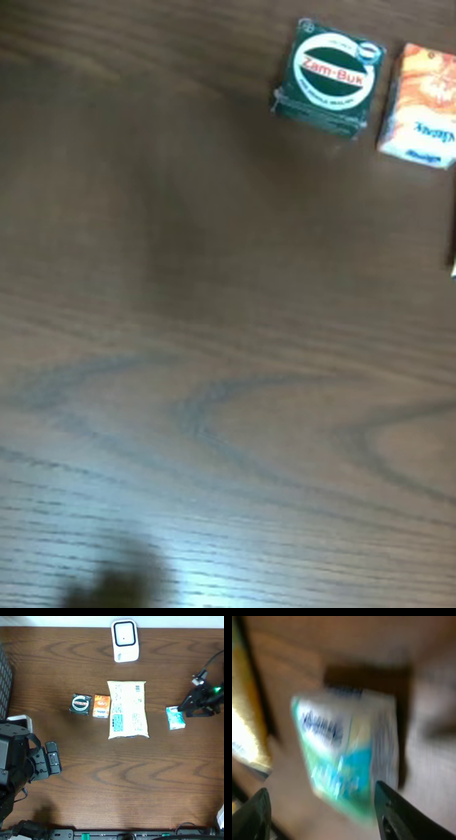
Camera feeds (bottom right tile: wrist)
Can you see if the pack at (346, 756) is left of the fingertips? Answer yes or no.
no

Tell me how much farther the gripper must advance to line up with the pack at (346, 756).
Estimated 0.012 meters.

